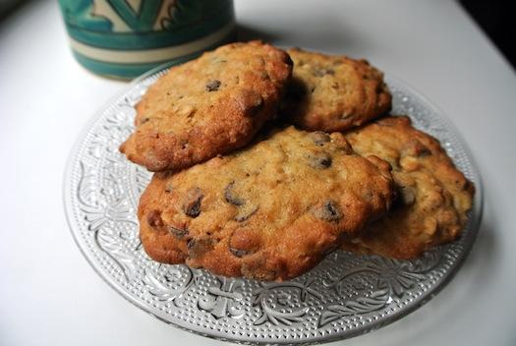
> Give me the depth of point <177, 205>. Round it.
about 26 centimetres
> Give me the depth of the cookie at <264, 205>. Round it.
about 25 centimetres
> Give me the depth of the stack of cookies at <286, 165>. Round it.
about 26 centimetres
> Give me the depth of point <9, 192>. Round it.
about 32 centimetres
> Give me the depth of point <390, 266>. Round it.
about 27 centimetres
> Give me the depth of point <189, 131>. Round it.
about 26 centimetres
